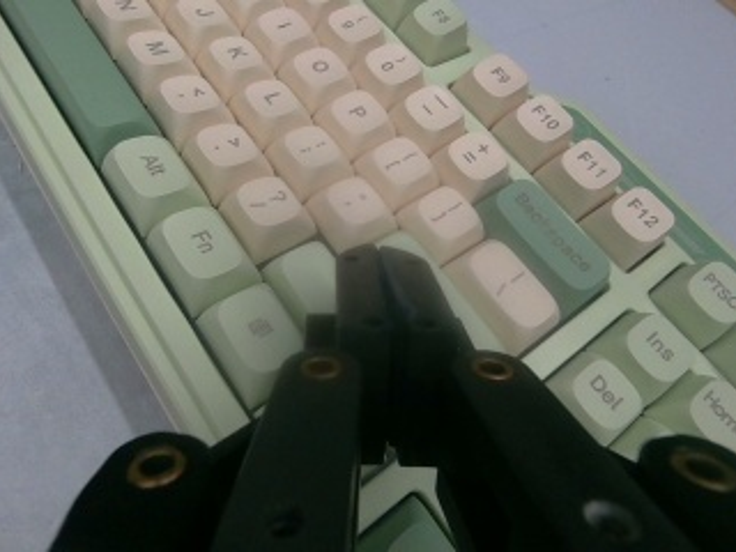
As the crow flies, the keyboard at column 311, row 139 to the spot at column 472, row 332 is 6.3 cm.
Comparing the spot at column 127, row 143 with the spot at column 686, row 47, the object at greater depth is the spot at column 686, row 47.
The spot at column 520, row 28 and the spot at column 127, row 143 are 20.5 cm apart.
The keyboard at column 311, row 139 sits 12.8 cm from the camera.
